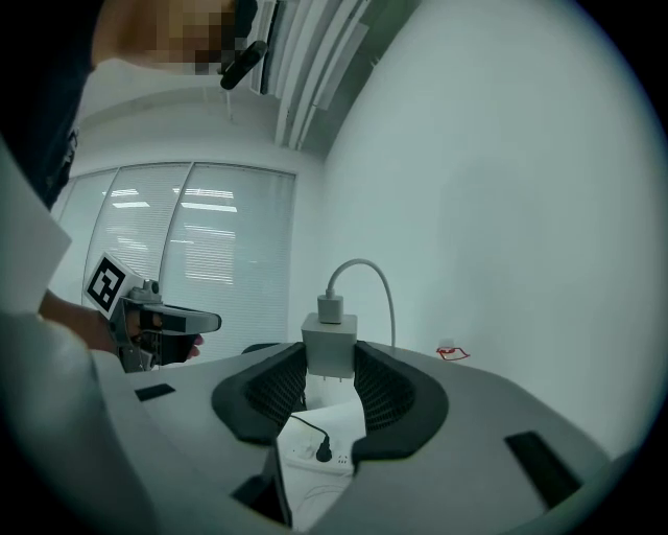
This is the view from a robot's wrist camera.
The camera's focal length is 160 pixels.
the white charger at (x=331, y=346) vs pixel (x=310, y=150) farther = Pixel (x=310, y=150)
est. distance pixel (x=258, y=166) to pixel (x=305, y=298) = 1389 mm
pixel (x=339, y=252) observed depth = 991 mm
